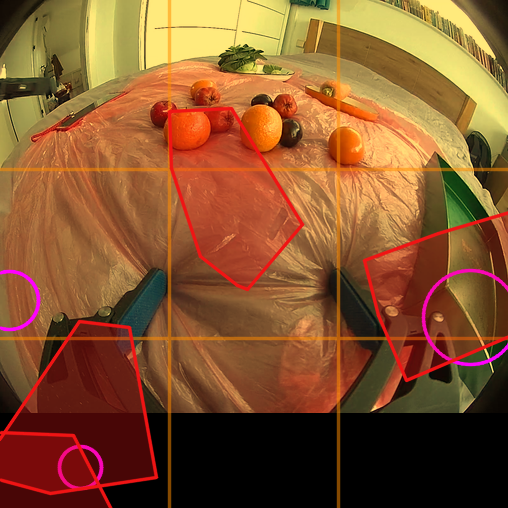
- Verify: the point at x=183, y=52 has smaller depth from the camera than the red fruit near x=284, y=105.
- no
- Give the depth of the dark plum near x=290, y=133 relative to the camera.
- about 17.4 cm
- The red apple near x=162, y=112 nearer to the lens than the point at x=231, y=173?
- no
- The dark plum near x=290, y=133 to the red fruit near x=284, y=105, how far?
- about 6.9 cm
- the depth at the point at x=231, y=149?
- about 16.4 cm
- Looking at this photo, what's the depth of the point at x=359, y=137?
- about 15.8 cm
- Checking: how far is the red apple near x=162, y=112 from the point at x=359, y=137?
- about 20.8 cm
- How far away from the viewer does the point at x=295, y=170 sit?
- about 14.7 cm
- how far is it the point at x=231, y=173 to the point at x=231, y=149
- about 3.9 cm
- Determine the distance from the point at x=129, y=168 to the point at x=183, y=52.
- about 120.8 cm
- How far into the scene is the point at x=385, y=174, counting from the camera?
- about 15.7 cm
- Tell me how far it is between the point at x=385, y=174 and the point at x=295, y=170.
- about 10.0 cm
